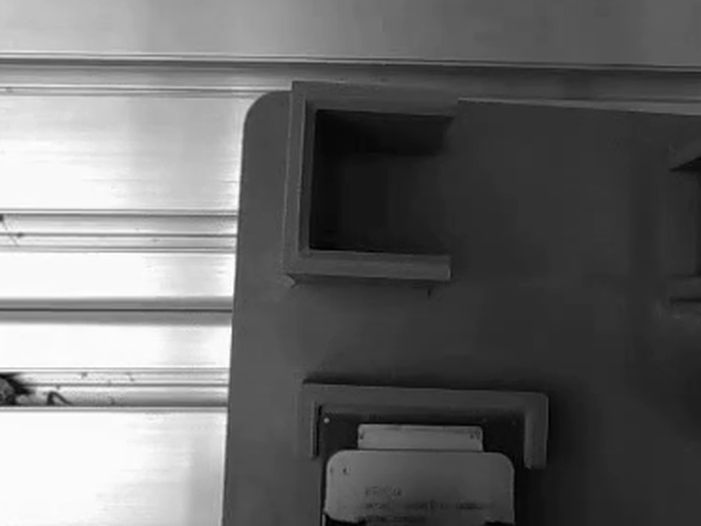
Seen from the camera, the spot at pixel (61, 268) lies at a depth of 191 millimeters.
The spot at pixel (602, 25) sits 194 millimeters from the camera.
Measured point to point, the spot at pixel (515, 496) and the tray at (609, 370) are 39 millimeters apart.
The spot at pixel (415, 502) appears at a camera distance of 167 millimeters.
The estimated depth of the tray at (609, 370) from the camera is 183 millimeters.
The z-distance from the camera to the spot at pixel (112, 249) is 191 millimeters.
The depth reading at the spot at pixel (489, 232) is 185 millimeters.
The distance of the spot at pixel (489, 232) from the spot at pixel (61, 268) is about 108 millimeters.
